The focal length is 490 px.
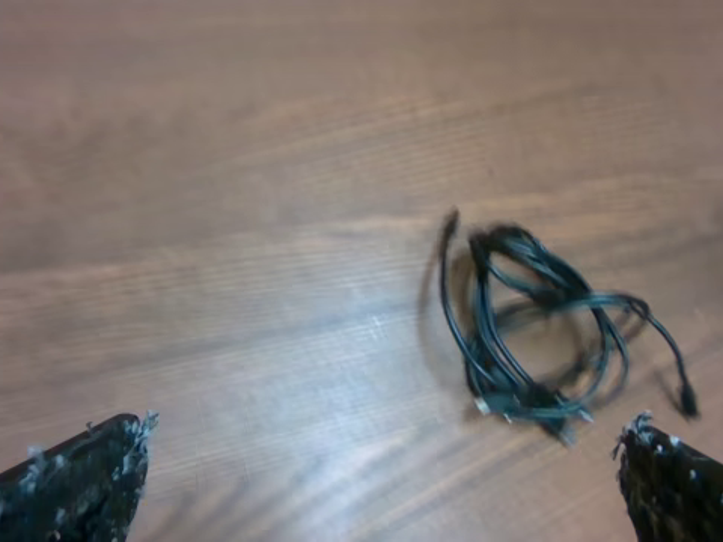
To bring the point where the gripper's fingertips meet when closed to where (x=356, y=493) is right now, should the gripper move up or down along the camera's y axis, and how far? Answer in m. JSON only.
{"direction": "down", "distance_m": 0.105}

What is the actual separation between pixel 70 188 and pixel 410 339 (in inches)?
10.45

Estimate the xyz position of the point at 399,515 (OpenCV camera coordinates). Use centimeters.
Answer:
(2.4, 15.3, 30.4)

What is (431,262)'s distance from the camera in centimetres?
38.2

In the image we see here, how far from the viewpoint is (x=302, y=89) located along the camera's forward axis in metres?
0.432

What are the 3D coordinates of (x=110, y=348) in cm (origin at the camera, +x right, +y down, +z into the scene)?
(-15.8, 4.9, 31.9)

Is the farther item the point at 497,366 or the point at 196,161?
the point at 196,161

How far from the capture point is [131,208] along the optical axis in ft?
1.181

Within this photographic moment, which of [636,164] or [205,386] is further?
[636,164]

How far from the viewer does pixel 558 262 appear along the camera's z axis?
1.230 ft

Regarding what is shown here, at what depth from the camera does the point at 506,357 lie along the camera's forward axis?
1.120 ft

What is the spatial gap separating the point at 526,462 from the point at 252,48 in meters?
0.408

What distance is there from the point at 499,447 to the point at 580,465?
62 millimetres

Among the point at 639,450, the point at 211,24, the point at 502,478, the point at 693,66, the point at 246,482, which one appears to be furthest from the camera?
the point at 693,66

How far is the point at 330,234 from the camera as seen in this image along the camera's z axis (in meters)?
0.377

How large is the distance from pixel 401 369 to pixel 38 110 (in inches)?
13.12

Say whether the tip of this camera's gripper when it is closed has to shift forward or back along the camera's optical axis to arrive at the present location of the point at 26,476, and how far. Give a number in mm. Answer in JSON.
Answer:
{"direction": "back", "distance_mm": 25}

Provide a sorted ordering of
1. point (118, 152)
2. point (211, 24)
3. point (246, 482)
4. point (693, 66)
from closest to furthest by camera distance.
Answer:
point (246, 482), point (118, 152), point (211, 24), point (693, 66)

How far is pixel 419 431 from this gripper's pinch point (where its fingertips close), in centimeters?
24.6

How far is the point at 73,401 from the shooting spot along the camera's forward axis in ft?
0.994

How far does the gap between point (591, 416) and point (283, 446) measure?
221 millimetres

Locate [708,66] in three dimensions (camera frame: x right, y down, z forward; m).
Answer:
(0.412, -0.243, 0.553)

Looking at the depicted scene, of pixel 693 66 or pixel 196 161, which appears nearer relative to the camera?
pixel 196 161

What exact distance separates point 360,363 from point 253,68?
0.274 metres

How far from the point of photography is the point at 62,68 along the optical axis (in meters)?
0.400

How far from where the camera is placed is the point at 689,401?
1.200 feet

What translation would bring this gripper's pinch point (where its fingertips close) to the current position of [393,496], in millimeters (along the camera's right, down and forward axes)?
(16, 109, 214)
